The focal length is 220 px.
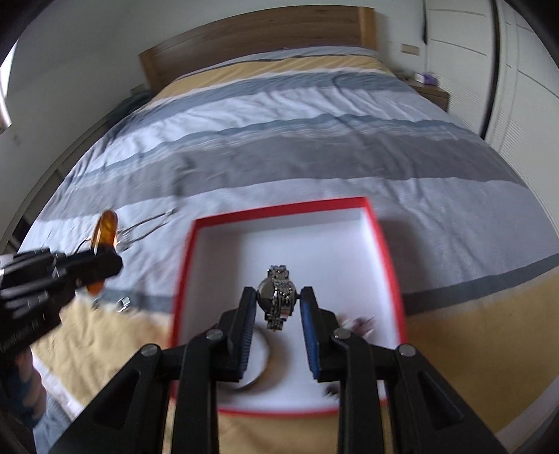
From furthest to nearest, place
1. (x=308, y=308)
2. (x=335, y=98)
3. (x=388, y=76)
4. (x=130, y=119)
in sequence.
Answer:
(x=130, y=119), (x=388, y=76), (x=335, y=98), (x=308, y=308)

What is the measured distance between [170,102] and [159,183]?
3.129 feet

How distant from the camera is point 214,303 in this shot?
0.219 metres

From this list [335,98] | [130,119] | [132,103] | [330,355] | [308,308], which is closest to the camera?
[330,355]

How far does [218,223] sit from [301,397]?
8.23 inches

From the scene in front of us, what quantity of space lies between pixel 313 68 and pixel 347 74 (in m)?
0.209

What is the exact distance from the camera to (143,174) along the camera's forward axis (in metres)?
0.442

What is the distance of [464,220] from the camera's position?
0.743 ft

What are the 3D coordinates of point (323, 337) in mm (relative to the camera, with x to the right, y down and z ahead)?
(17, 43, 75)

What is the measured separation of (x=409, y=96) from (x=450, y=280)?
0.760 metres

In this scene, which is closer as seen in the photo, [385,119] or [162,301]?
[162,301]

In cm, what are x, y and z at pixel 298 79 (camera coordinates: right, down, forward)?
(8.3, -64.9, 80.0)

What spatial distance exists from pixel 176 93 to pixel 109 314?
132.9 cm

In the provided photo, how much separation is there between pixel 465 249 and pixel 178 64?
78.18 inches

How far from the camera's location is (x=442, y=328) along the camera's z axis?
6.11 inches

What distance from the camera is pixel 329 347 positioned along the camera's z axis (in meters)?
0.072

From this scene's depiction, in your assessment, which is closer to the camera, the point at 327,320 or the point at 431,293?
the point at 327,320

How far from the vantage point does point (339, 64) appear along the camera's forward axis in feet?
3.062

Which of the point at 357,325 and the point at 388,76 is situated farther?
the point at 388,76

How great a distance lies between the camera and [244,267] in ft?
0.793

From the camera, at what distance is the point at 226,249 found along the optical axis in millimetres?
260

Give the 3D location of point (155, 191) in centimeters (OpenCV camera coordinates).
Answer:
(-24.3, -7.2, 37.6)

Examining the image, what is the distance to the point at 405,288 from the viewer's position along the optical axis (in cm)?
19.3
